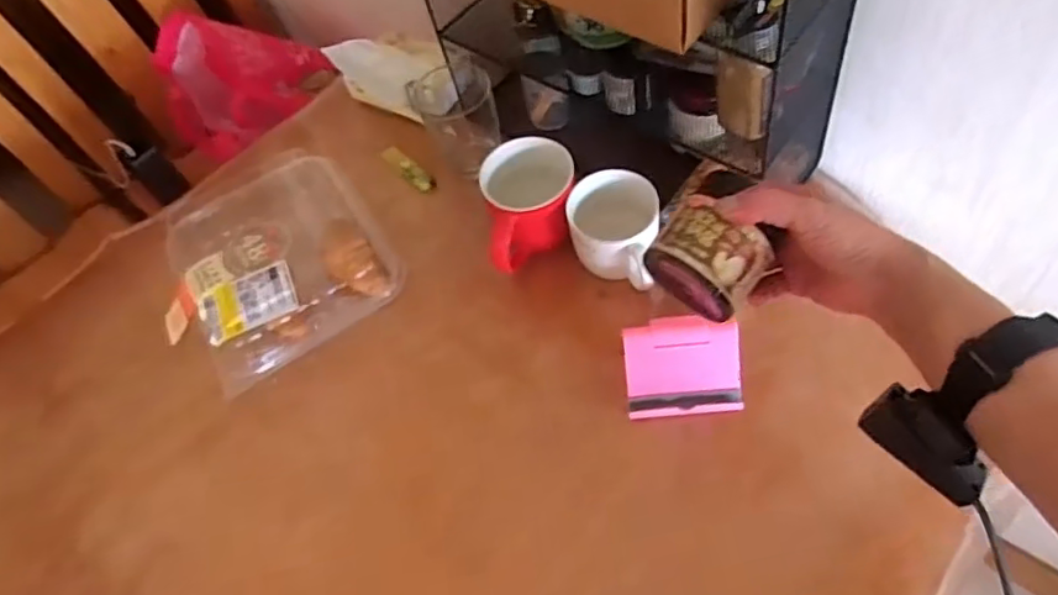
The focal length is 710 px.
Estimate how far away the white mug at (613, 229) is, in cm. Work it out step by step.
Opposite edges: (613, 169), (613, 281)
Actual size: about 10.9 cm
Apparent size = 281 - 169 = 112 px
Depth = focal length * actual size / apparent size = 710 * 10.9 / 112 = 69.1 cm
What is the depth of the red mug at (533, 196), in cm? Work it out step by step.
Opposite edges: (515, 138), (515, 271)
Actual size: about 13.2 cm
Apparent size = 271 - 138 = 133 px
Depth = focal length * actual size / apparent size = 710 * 13.2 / 133 = 70.5 cm
